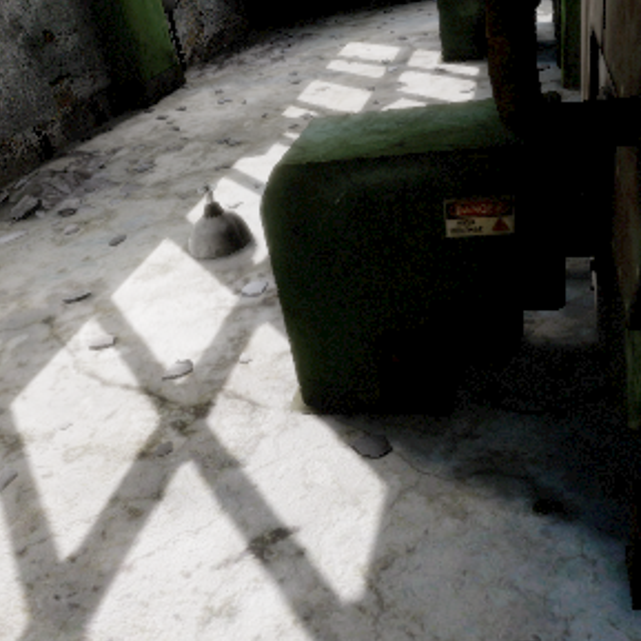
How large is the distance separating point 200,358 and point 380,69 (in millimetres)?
7338

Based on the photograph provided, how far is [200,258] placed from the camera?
18.6 feet

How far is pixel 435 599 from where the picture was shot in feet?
8.58

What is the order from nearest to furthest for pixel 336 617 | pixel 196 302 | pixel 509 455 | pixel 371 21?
pixel 336 617, pixel 509 455, pixel 196 302, pixel 371 21

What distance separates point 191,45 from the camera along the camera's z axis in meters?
13.5

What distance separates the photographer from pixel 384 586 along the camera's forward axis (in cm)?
270

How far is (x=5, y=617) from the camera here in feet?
9.45

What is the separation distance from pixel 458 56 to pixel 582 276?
21.3ft

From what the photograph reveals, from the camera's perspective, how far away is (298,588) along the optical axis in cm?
276

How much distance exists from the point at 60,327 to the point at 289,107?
17.7ft

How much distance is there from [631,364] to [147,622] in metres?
2.06

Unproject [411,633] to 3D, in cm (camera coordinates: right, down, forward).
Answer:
(33, 113, 251)

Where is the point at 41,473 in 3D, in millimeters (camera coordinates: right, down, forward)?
(-1462, 805, 3667)

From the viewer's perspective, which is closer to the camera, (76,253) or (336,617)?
(336,617)

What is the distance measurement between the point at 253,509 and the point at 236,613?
0.55m

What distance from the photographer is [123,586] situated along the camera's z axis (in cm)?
292

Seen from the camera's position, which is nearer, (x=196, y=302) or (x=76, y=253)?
(x=196, y=302)

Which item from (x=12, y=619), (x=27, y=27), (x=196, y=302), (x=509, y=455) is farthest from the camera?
(x=27, y=27)

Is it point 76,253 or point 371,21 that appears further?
point 371,21

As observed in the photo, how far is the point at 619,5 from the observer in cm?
235

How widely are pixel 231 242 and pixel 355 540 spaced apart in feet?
10.6

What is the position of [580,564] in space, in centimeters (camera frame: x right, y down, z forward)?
(97, 92, 265)

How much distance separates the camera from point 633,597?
246cm
